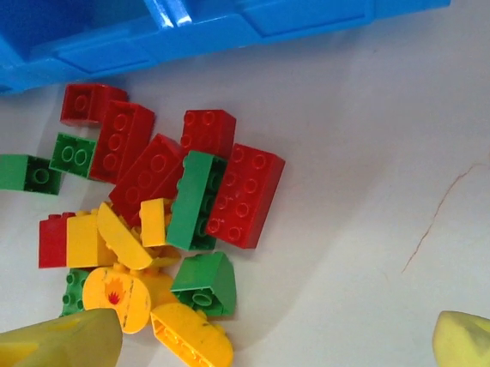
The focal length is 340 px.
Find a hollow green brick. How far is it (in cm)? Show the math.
Position in the image: (73, 152)
Edges: (68, 172), (77, 137)
Apparent span = sqrt((77 - 68)**2 + (172 - 137)**2) = 36 px
True span ~ 3.0 cm
Distance = focal length * true span / apparent span = 340 * 3.0 / 36 = 28.3 cm
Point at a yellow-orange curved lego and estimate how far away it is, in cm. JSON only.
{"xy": [201, 343], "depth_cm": 20.4}
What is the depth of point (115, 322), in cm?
9.3
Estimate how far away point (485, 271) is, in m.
0.18
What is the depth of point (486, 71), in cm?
18.9
